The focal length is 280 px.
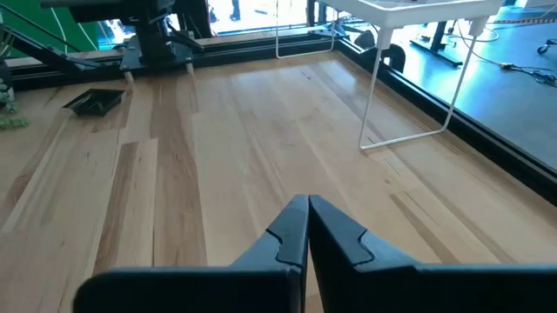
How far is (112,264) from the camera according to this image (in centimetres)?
22.5

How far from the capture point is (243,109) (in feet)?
1.367

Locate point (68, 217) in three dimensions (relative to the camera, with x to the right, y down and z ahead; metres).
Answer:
(-0.204, 0.058, 0.262)

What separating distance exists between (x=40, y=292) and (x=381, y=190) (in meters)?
0.299

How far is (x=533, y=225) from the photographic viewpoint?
0.813 feet

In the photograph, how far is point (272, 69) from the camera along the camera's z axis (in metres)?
0.532

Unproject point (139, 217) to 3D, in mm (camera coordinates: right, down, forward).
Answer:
(-136, 58, 263)

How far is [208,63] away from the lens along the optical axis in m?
0.545

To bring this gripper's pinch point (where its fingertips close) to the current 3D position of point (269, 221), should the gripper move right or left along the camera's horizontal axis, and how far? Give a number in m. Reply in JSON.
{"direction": "left", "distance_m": 0.024}

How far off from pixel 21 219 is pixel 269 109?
303 millimetres

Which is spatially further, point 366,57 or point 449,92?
point 449,92

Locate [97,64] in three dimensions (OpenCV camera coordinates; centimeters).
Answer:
(-33.2, -16.3, 49.6)

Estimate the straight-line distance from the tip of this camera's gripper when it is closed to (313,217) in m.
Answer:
0.021

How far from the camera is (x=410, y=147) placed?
1.113 ft

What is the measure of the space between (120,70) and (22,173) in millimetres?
242

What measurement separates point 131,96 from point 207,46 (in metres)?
0.201

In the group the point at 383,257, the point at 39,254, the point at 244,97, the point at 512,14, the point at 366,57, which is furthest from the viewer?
the point at 512,14

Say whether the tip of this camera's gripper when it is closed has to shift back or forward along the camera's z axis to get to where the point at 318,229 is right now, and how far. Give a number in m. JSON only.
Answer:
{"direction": "back", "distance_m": 0.023}

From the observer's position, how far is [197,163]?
0.324 metres

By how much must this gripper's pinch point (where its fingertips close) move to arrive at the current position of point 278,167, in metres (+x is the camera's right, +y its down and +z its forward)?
(-0.017, -0.006, 0.207)

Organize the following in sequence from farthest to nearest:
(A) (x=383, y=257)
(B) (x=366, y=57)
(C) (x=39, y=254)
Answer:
(B) (x=366, y=57) → (C) (x=39, y=254) → (A) (x=383, y=257)

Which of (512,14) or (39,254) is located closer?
(39,254)

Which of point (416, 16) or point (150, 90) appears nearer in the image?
point (416, 16)

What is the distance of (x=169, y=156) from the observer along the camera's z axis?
1.096ft

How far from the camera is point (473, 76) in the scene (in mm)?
2500

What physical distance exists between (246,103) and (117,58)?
302mm

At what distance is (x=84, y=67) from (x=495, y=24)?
4407 mm
